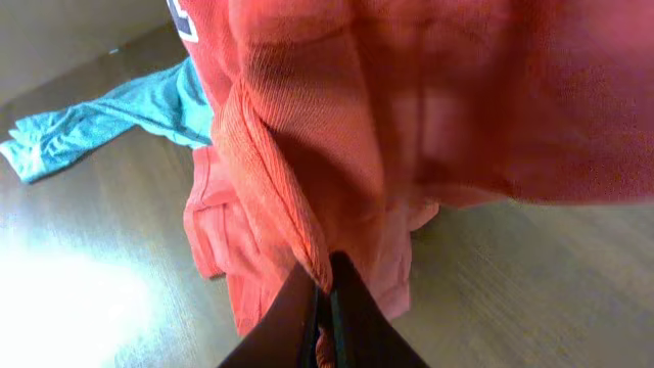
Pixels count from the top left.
- farther target (pixel (565,292), pixel (166,231)): Pixel (166,231).
- pixel (380,321) camera range: 6.4 centimetres.
- true distance pixel (565,292) to pixel (596,308): 2.3 centimetres.
- 3D dist pixel (144,29) to pixel (53,127): 28.4 centimetres.
- depth reading for pixel (596,308): 27.4 centimetres.
- pixel (125,136) depth: 50.4 centimetres.
